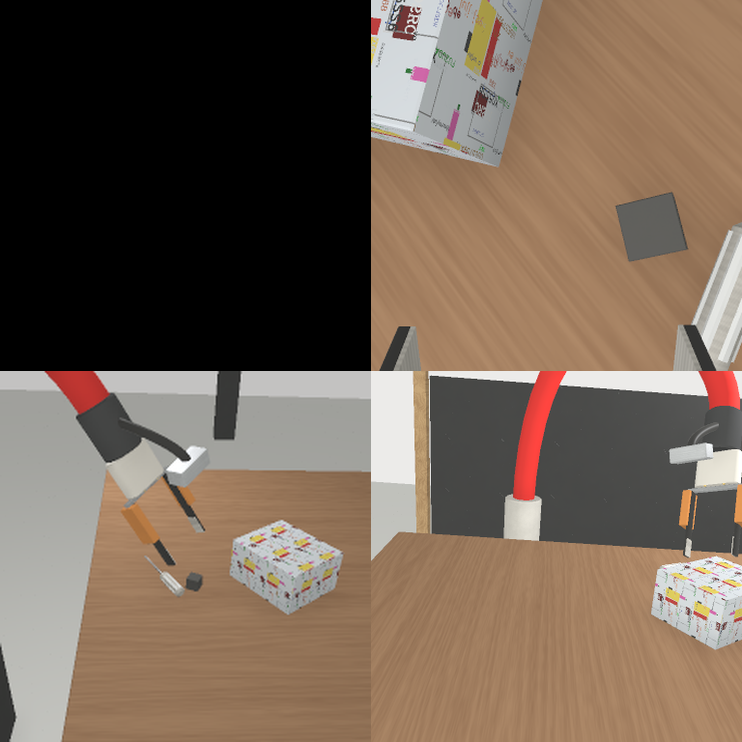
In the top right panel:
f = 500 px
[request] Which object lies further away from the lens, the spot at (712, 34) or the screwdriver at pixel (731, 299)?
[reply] The spot at (712, 34) is farther.
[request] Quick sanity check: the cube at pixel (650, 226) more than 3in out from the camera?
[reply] Yes
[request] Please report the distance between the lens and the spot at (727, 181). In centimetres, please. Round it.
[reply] That's 19cm.
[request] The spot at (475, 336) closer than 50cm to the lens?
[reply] Yes
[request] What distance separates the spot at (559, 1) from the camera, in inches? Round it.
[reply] Roughly 9in.
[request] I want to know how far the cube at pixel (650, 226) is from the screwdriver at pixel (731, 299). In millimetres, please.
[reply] 36mm
